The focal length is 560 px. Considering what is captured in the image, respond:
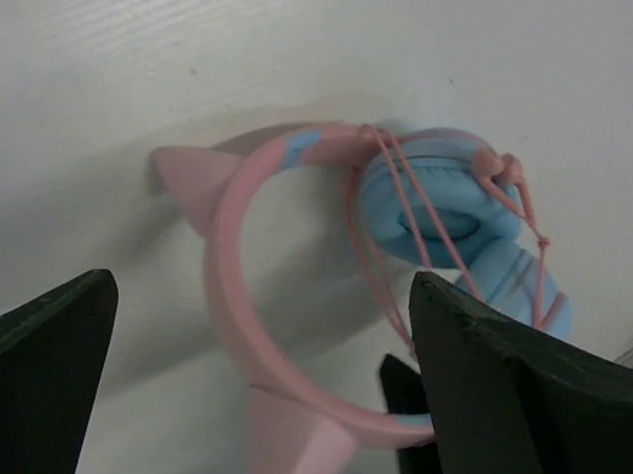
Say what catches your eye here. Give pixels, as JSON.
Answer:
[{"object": "cable", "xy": [411, 214]}]

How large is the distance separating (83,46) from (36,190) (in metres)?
0.07

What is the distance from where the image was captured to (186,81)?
266 millimetres

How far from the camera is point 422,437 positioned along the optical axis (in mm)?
239

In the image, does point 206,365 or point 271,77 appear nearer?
point 271,77

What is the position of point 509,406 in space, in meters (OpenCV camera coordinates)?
(0.030, 0.026, 0.088)

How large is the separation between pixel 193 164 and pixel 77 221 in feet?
0.26

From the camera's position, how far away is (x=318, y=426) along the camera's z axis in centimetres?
21.1

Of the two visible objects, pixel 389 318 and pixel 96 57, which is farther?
pixel 389 318

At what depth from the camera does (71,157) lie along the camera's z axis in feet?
0.82

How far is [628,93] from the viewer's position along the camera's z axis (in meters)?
0.43

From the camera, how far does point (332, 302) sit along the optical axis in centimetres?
36.1

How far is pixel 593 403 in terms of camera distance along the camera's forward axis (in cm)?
6.5

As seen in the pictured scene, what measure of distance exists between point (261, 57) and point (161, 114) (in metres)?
0.06

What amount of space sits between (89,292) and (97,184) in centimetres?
14.8

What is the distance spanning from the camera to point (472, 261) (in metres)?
0.28

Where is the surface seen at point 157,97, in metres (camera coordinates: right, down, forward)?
(-0.077, -0.068, 0.262)

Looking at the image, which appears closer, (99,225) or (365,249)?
(99,225)
